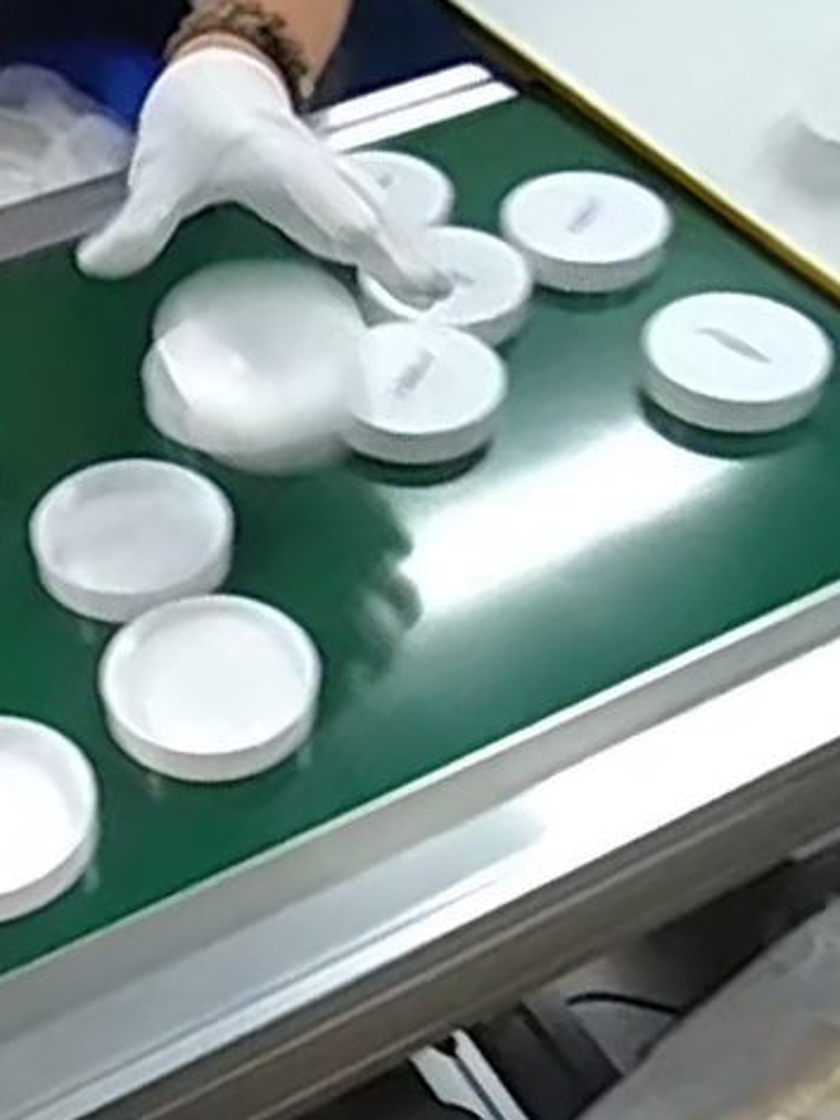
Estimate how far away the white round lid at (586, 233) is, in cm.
75.0
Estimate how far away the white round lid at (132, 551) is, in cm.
62.8
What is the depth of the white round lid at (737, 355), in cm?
69.0
